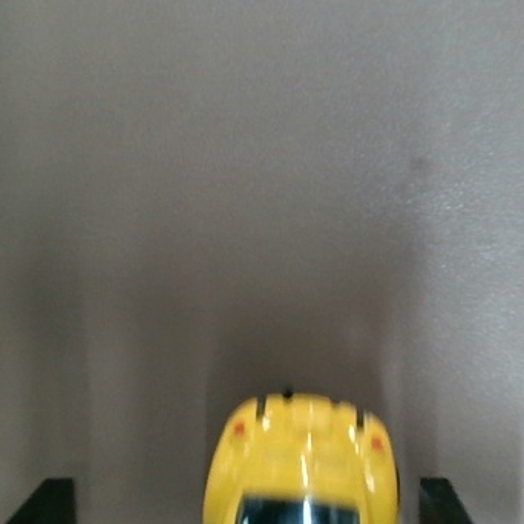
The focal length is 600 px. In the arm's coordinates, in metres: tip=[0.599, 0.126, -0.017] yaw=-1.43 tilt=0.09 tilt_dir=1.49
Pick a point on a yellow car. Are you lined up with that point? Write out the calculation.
Yellow car: at (302, 487)
Going straight down, the gripper lands at: (247, 490)
Error right in the image ≈ 0.017 m
Error up in the image ≈ 0.018 m
Image right, in the arm's axes = (cos(yaw), sin(yaw)) = (cos(-1.43), sin(-1.43)) = (0.140, -0.990)
Image up, in the arm's axes = (-sin(yaw), cos(yaw)) = (0.990, 0.140)
Move = error right * image right + error up * image up = 0.017 * (0.140, -0.990) + 0.018 * (0.990, 0.140) = (0.020, -0.014) m
Goal = tip + move = (0.599, 0.126) + (0.020, -0.014) = (0.619, 0.112) m
Length of the move = sqrt(0.020^2 + (-0.014)^2) = 0.024 m
Lined up (within 0.02 m)? 0.024 >= 0.02, so no
